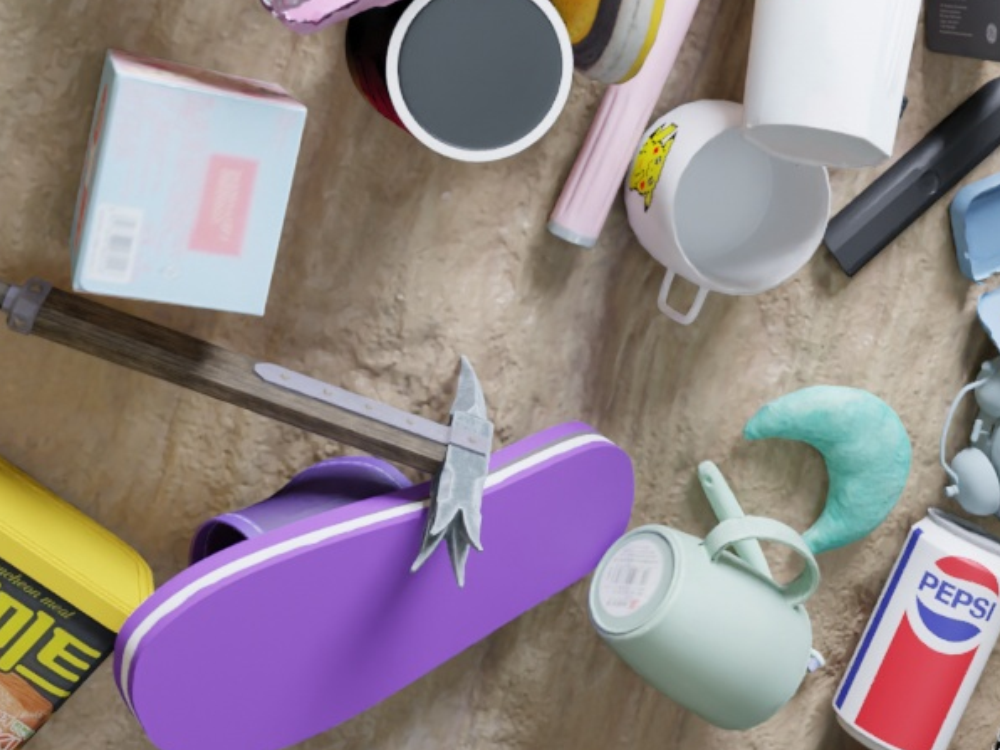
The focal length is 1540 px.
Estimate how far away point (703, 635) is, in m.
0.762
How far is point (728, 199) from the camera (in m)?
0.751
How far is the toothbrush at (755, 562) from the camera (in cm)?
86.8
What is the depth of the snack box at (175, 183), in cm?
66.6
